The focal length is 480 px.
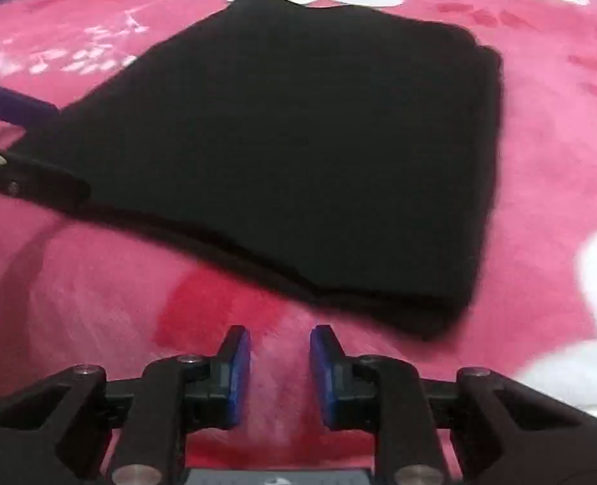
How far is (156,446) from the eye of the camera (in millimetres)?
65

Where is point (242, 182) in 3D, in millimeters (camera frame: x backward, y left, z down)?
(-221, 26, -28)

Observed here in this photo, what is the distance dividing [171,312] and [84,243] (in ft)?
0.18

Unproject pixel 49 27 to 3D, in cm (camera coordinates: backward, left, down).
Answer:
(-43.9, 27.4, -23.7)

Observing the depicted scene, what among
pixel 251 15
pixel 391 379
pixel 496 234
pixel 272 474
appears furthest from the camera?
pixel 251 15

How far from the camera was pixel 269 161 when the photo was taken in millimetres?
234

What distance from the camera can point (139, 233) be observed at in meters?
0.20

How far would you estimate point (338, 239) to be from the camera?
0.20 m

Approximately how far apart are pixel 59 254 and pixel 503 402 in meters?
0.18

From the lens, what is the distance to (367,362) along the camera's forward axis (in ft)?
0.32

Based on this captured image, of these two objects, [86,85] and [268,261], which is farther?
[86,85]

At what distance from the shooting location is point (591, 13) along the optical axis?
1.962ft

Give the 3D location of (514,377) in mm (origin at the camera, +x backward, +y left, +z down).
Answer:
(-160, -80, 50)

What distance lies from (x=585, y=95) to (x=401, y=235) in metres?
0.30

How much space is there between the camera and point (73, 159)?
0.23 metres

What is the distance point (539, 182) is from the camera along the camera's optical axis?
25.1 centimetres

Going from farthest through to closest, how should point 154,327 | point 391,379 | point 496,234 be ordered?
point 496,234
point 154,327
point 391,379

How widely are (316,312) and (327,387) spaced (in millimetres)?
77

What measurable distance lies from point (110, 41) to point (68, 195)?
27.6 centimetres

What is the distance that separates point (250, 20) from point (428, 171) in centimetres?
23.1

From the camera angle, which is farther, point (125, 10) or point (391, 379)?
point (125, 10)

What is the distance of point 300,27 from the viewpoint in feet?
1.18

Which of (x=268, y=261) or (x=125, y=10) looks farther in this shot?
(x=125, y=10)
